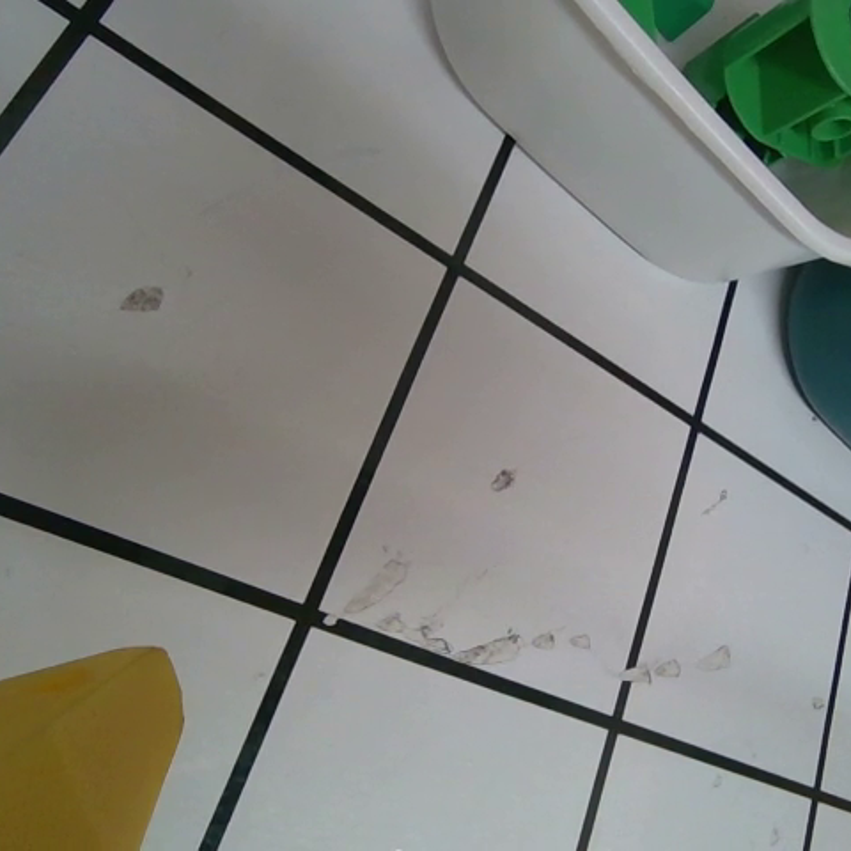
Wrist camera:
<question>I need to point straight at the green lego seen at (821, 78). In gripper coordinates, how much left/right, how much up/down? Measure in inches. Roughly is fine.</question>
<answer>Right 3 in / up 3 in.</answer>
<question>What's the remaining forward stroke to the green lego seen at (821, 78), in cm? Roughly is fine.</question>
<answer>Roughly 15 cm.</answer>
